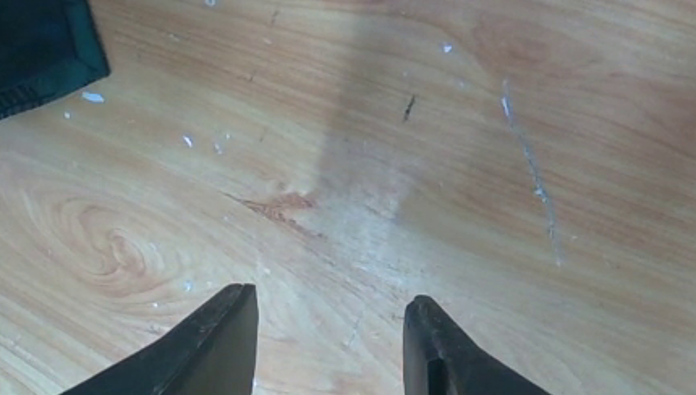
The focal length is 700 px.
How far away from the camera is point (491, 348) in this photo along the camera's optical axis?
0.571 feet

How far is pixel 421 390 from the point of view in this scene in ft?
0.334

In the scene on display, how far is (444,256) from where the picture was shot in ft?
0.574

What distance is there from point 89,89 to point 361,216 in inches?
3.89

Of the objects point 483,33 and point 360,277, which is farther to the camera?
point 360,277

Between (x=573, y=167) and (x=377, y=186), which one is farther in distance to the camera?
(x=377, y=186)

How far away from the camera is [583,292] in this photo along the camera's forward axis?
161mm

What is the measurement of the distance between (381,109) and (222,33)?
0.168 feet

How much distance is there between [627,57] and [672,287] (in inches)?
2.02

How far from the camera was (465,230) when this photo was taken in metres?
0.171

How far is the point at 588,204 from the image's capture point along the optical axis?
0.157 metres

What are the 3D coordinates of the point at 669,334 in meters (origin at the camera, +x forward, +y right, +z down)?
(0.154, 0.072, 0.031)

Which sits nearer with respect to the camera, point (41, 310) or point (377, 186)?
point (377, 186)

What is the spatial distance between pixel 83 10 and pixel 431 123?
113mm

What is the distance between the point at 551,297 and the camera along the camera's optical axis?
16.5 centimetres

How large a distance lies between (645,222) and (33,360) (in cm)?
21.8

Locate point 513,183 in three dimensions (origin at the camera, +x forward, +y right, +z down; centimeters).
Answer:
(16.4, 3.9, -0.3)

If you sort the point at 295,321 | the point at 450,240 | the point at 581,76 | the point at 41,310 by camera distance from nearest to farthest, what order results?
the point at 581,76 → the point at 450,240 → the point at 295,321 → the point at 41,310

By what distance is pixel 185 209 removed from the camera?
21.0cm

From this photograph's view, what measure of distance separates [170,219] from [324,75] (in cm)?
7.0

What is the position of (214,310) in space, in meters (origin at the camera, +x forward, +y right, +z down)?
(0.131, -0.025, 0.021)

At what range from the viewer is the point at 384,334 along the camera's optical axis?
18.7cm

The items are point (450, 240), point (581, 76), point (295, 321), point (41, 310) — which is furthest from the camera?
point (41, 310)
